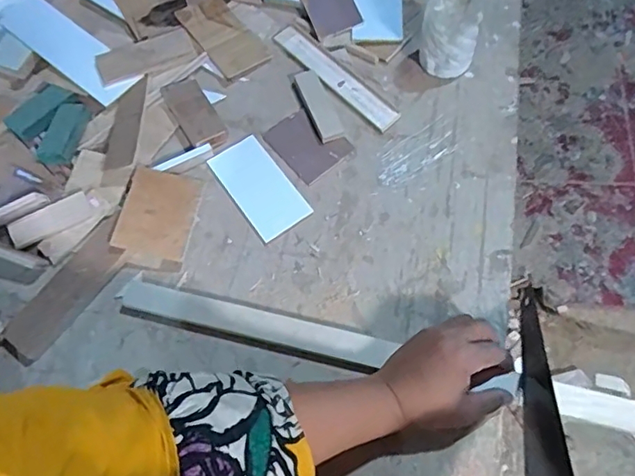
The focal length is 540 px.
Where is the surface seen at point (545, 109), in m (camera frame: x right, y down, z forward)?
(0.548, -0.309, 1.293)

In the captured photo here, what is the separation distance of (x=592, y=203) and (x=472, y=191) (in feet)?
2.404

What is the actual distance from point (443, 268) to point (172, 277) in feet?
0.944

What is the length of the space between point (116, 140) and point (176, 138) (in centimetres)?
6.9

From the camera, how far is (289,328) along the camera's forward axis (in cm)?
53.3

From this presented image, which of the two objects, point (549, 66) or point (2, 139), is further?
point (549, 66)

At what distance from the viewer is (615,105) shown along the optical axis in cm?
128.3

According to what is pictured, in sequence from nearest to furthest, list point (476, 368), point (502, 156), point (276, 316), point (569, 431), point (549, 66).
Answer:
point (476, 368)
point (276, 316)
point (502, 156)
point (569, 431)
point (549, 66)

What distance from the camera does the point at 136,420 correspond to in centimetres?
30.6

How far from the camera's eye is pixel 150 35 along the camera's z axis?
68.6cm

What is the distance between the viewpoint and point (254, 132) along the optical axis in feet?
2.123

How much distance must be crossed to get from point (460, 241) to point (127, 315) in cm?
35.8

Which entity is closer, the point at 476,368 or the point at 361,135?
the point at 476,368

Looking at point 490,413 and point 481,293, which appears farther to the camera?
point 481,293

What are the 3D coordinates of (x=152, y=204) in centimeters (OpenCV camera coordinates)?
(-18.2, -3.7, 59.1)

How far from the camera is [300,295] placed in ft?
1.830

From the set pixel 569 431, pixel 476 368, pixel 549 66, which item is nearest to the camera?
pixel 476 368

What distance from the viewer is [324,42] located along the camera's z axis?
0.680 metres

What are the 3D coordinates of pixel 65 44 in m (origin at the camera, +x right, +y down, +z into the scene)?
(-0.323, -0.248, 0.688)

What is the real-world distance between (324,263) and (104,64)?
0.371 meters

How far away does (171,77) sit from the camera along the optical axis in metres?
0.665

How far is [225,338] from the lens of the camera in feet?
1.789

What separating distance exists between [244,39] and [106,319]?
0.385m
